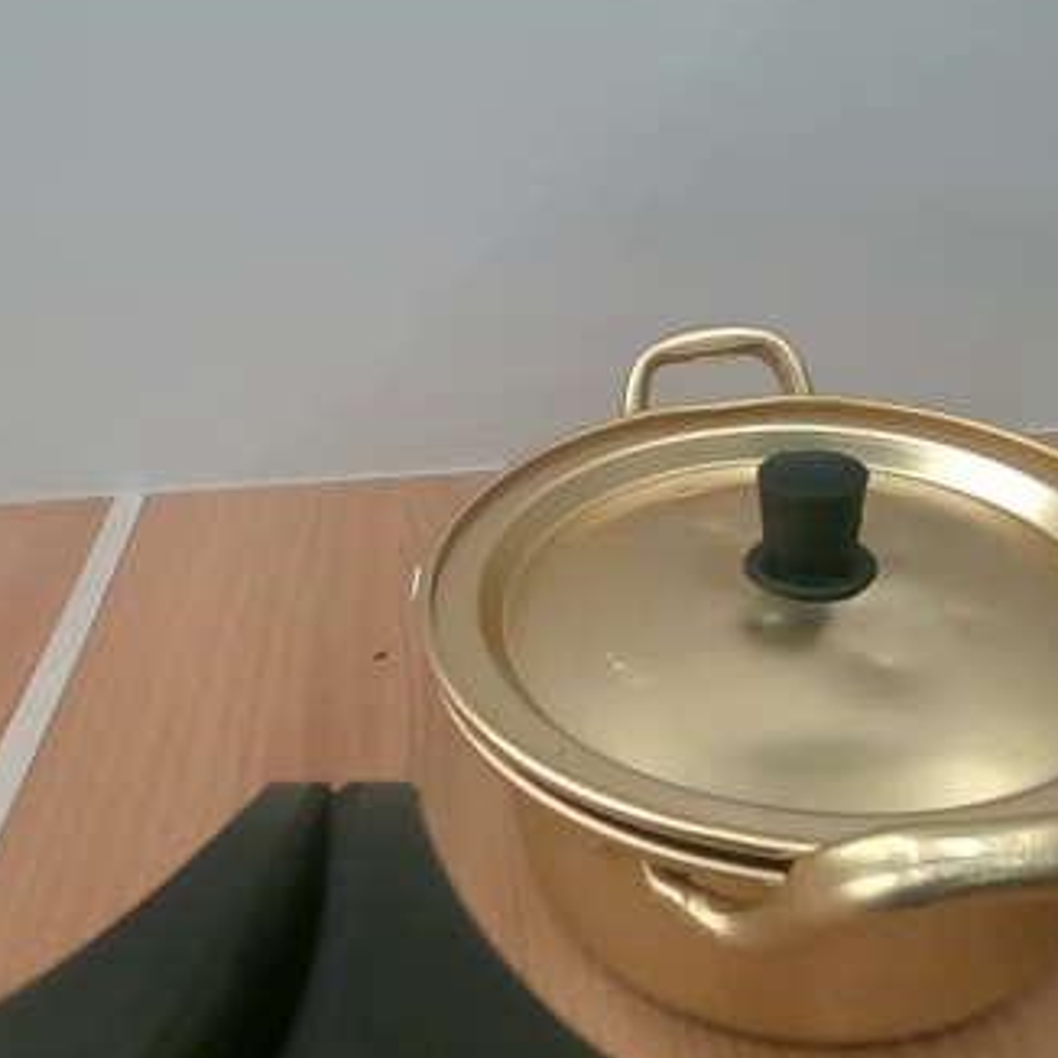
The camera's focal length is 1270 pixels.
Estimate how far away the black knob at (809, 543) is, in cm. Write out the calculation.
Physical span ~ 3.3 cm
Opposite edges: (809, 449), (809, 602)
Apparent span = 602 - 449 = 153 px
Depth = focal length * physical span / apparent span = 1270 * 3.3 / 153 = 27.4 cm
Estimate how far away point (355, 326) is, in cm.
45.7
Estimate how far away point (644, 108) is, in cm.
41.5
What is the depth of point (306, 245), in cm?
44.1
